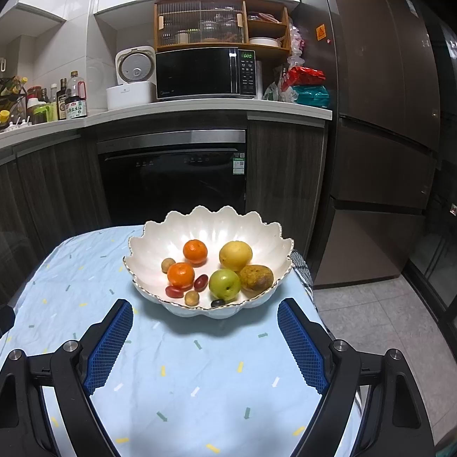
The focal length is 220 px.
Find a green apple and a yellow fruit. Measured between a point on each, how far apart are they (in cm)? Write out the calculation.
Green apple: pixel (225, 284), depth ≈ 31.0 cm
Yellow fruit: pixel (235, 255), depth ≈ 35.7 cm
Offset across the image ≈ 4.5 cm
Depth offset = 35.7 − 31.0 = 4.7 cm
Total distance = √(offset across the image² + depth offset²) = √(4.5² + 4.7²) = 6.5 cm
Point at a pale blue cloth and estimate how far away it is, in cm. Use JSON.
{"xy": [188, 380], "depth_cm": 22.6}
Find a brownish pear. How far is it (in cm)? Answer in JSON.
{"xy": [256, 278], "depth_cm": 30.4}
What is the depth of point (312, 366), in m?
0.069
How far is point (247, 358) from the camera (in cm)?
24.7
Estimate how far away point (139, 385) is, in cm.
21.7
